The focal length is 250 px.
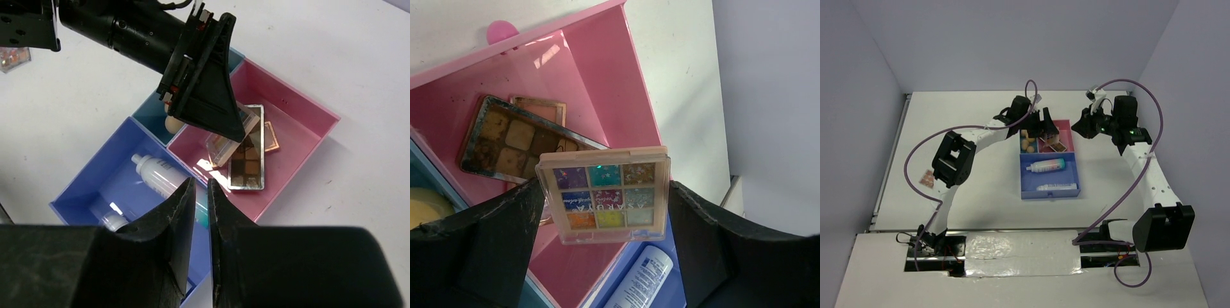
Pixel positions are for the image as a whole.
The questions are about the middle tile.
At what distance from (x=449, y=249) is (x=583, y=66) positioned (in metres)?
0.194

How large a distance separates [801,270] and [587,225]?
0.404 feet

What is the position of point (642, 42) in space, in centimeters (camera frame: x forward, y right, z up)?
(30.3, 3.3, 13.8)

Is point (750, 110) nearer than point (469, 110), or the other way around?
point (469, 110)

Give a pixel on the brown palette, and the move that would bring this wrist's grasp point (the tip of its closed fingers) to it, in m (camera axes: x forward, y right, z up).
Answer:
(506,144), offset (0.027, -0.070, 0.025)

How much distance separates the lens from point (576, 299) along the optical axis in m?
0.177

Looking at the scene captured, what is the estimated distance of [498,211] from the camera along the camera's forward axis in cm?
9.3

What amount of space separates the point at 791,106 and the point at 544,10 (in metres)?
0.488

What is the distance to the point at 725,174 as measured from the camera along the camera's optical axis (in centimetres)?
58.3

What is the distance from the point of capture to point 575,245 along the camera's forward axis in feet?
0.725

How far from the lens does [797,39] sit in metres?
0.421

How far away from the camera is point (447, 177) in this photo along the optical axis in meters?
0.107

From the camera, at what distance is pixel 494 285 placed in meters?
0.090

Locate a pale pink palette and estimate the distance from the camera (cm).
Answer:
(541, 106), 20.5 cm

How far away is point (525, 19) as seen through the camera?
195 mm

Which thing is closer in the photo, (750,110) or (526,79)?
(526,79)

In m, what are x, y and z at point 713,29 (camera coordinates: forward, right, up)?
(0.446, 0.177, 0.226)

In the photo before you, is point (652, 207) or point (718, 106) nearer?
point (652, 207)

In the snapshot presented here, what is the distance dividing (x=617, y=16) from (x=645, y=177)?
0.119m
